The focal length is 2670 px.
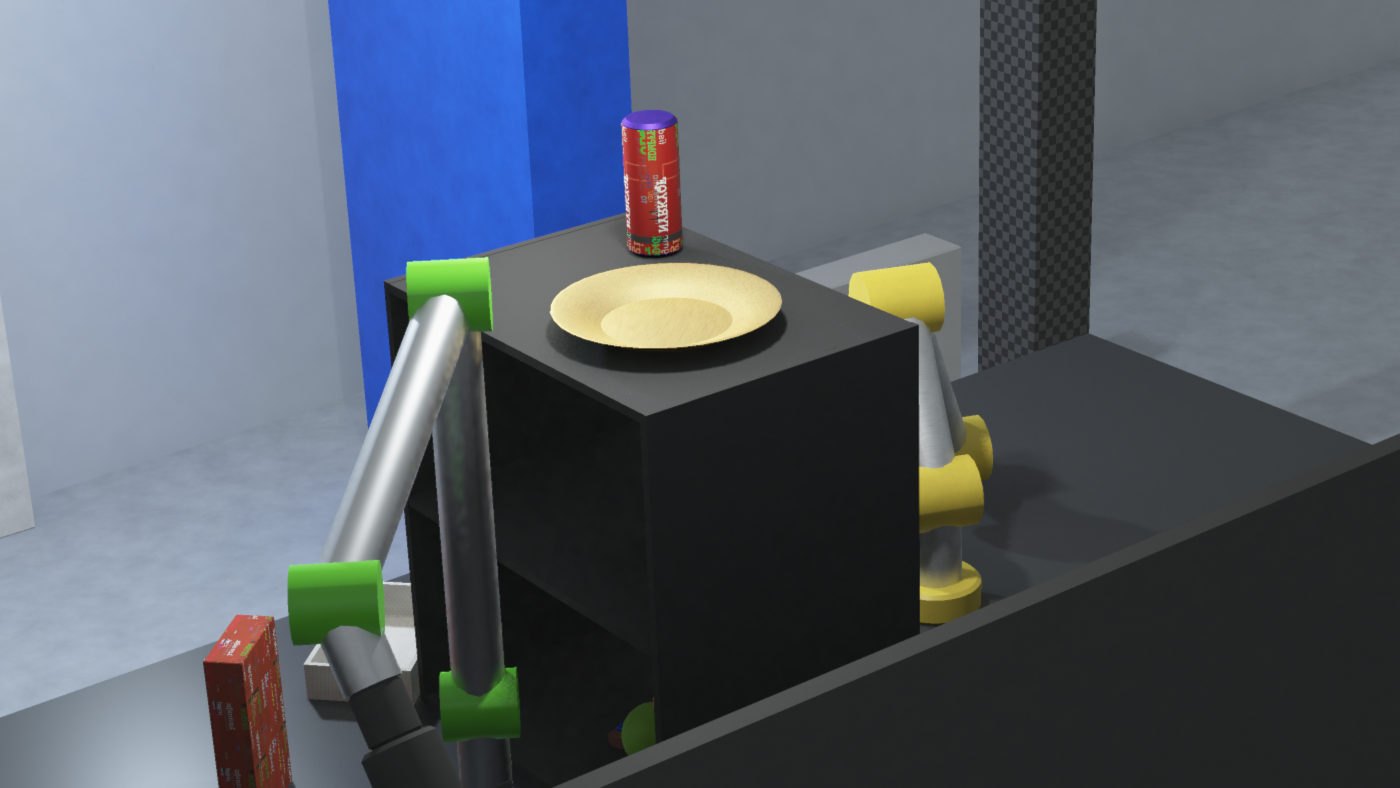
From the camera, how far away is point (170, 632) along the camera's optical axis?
4.293m

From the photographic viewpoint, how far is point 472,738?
7.750 ft

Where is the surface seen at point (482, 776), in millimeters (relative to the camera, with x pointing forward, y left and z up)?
(2377, 194, -341)

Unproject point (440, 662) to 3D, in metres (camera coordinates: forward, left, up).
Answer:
(2.691, 0.262, -0.271)

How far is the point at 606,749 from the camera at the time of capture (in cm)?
258.4

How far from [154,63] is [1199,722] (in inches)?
119.52

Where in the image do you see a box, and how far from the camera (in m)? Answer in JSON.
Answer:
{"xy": [248, 706], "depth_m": 2.438}

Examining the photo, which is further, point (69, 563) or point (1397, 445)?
point (69, 563)

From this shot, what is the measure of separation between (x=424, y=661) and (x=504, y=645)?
0.096 m

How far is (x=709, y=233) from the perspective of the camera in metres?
5.623

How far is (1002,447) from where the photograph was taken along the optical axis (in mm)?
3214

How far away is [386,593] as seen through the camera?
2.859 m

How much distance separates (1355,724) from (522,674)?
88.2 centimetres

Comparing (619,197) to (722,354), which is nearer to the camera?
(722,354)

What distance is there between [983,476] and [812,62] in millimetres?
2791

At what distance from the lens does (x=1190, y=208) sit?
5965 mm

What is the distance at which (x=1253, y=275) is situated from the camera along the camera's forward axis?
219.39 inches

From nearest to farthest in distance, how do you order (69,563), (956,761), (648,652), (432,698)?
(956,761) < (648,652) < (432,698) < (69,563)
